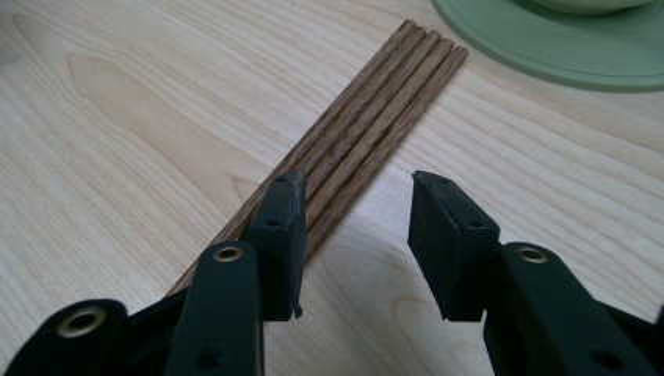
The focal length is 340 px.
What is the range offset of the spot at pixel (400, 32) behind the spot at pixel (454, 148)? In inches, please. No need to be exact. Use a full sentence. From the viewpoint, the spot at pixel (400, 32) is farther than the spot at pixel (454, 148) by approximately 1 inch.
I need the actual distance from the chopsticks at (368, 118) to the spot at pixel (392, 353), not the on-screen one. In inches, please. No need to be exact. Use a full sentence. The distance from the chopsticks at (368, 118) to the spot at pixel (392, 353) is 4 inches.
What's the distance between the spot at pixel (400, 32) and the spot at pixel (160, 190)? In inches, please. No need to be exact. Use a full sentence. distance from the spot at pixel (400, 32) to the spot at pixel (160, 190) is roughly 5 inches
